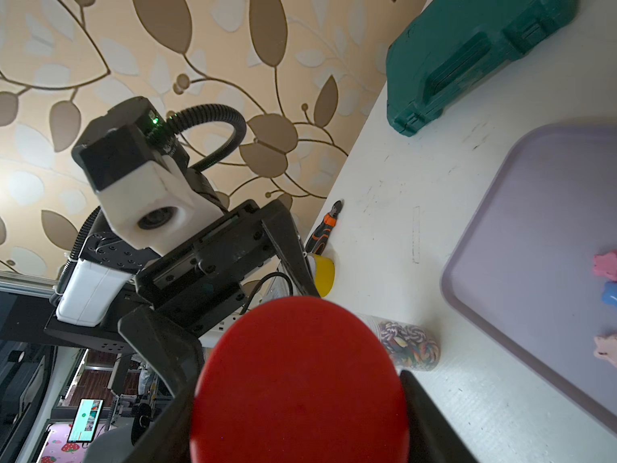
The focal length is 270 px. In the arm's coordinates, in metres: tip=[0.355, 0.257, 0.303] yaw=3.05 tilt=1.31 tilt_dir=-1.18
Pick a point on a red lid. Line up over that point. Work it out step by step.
Red lid: at (299, 390)
Going straight down, the gripper lands at: (292, 391)
Error right in the image ≈ 0.011 m
Error up in the image ≈ 0.000 m
Image right, in the arm's axes = (cos(yaw), sin(yaw)) = (cos(3.05), sin(3.05)) = (-0.996, 0.091)
Image up, in the arm's axes = (-sin(yaw), cos(yaw)) = (-0.091, -0.996)
Move = error right × image right + error up × image up = 0.011 × (-0.996, 0.091) + 0.000 × (-0.091, -0.996) = (-0.011, 0.001) m
Target = tip + move = (0.355, 0.257) + (-0.011, 0.001) = (0.344, 0.258) m
Length of the move = √((-0.011)² + 0.001²) = 0.011 m
Lined up to begin with (within 0.02 m)? 0.011 < 0.02, so yes
